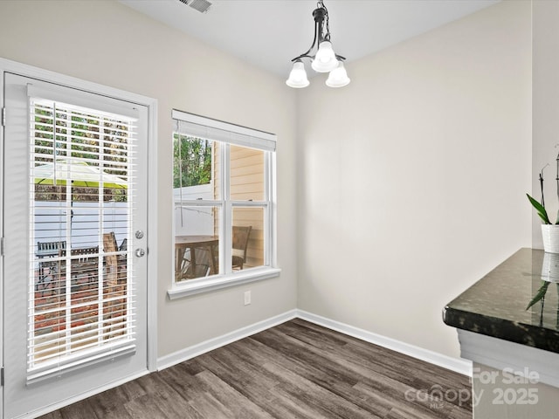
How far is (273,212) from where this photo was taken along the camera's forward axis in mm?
3342

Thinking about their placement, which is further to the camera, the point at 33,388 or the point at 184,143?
the point at 184,143

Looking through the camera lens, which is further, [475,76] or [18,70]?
[475,76]

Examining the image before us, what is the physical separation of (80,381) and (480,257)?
2912 mm

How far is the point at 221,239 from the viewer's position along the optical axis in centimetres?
296

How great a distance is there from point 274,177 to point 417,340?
6.61 ft

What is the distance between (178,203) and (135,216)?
0.39 m

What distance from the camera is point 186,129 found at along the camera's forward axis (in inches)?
102

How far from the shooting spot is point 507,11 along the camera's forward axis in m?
2.15

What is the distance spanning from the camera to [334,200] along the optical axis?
3199mm

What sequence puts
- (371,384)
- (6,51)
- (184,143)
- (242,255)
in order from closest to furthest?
1. (6,51)
2. (371,384)
3. (184,143)
4. (242,255)

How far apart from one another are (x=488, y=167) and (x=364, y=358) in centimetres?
177

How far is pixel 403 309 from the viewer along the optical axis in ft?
8.89

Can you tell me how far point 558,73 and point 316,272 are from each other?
8.18 ft

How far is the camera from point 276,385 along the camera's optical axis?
7.23ft

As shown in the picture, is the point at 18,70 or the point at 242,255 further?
the point at 242,255

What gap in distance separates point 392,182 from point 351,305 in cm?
127

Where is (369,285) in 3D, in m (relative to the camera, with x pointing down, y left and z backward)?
(0.71, -0.85, -2.94)

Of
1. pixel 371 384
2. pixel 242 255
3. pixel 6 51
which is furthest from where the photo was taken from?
pixel 242 255

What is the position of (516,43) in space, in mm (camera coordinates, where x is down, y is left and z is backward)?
(-1137, -1621, -2123)

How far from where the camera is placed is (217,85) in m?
2.79

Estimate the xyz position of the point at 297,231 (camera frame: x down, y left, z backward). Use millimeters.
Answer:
(257, -206, -3580)

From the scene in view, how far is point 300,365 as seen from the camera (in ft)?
8.11
